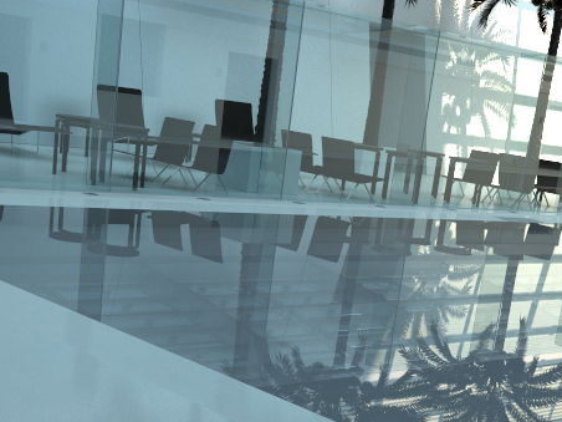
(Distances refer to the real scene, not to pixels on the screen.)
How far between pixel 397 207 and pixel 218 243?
258 inches

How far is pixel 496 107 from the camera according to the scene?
1849 cm

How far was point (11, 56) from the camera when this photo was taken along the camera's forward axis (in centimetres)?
1260

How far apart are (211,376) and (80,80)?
26.3 feet

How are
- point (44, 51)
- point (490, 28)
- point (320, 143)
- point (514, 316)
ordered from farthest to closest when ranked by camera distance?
1. point (490, 28)
2. point (320, 143)
3. point (44, 51)
4. point (514, 316)

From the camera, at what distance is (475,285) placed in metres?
10.3

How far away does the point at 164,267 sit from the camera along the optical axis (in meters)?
9.09

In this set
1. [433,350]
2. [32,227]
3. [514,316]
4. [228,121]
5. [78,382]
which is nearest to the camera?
[78,382]

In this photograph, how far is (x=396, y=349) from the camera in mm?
7052

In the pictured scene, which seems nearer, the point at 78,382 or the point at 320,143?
the point at 78,382

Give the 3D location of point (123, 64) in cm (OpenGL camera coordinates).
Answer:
(-186, 169, -1357)

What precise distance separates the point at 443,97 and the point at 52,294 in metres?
11.2

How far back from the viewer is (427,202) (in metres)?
17.7

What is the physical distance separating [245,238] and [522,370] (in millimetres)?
5036

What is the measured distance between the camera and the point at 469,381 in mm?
6405

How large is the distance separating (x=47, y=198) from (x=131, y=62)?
7.00 feet

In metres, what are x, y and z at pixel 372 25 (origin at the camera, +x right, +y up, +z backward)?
(1.32, 2.58, -16.24)

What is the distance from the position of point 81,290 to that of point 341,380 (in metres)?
2.40

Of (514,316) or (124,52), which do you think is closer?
(514,316)

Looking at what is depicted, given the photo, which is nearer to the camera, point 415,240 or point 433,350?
point 433,350

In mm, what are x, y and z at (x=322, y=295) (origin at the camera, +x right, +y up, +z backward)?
(332, -672, -8695)

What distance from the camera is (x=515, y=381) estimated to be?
655 cm

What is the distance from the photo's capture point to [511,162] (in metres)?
19.0
